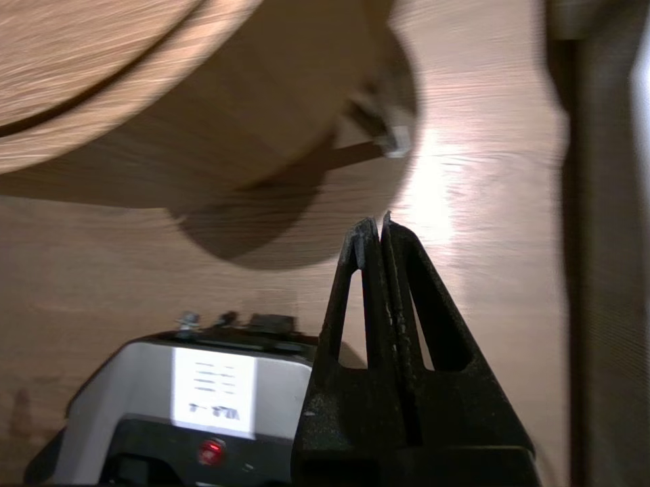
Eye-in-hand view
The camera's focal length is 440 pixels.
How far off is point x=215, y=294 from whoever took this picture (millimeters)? 799 mm
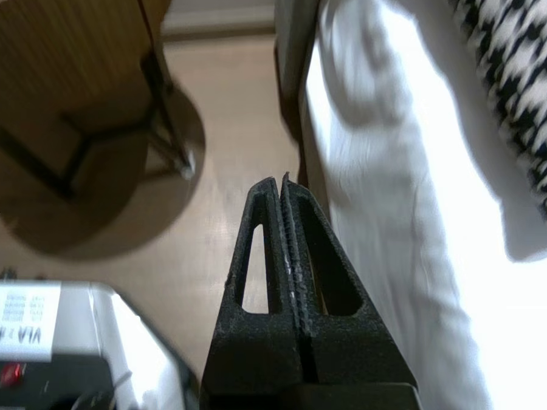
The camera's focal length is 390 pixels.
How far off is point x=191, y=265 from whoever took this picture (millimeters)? 803 mm
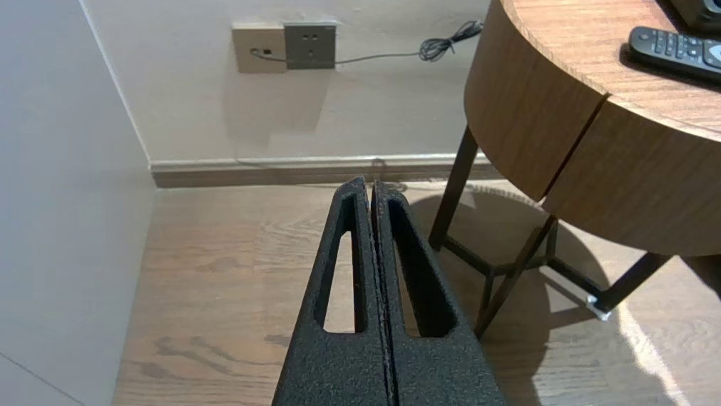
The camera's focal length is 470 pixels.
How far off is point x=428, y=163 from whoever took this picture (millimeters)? 1088 mm
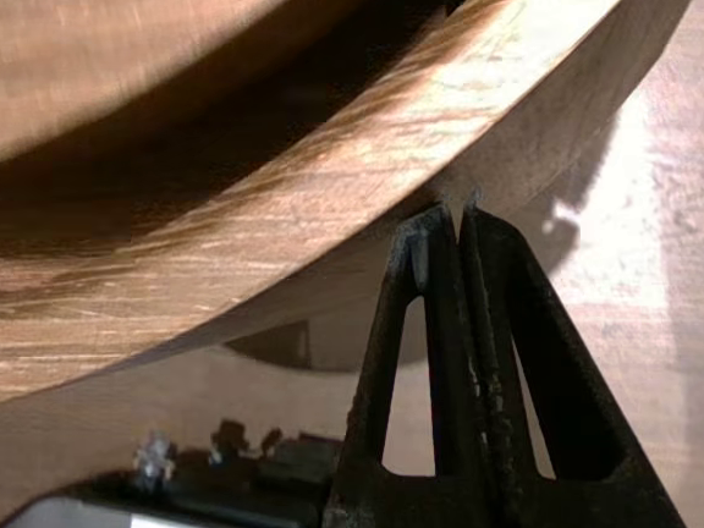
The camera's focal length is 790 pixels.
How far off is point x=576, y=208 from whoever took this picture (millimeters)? 672 mm
